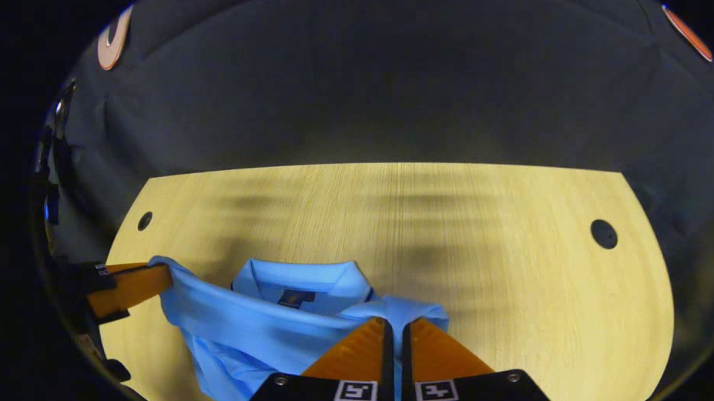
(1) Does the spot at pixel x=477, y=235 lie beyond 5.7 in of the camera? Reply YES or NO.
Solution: YES
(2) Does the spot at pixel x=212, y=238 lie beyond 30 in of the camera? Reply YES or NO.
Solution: NO
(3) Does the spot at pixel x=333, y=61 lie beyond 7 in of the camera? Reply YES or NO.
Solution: YES
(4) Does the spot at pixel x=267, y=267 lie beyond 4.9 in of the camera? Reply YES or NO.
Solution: YES
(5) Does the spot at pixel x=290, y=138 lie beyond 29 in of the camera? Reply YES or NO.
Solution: NO
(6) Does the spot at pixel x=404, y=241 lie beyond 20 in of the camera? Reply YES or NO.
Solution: NO
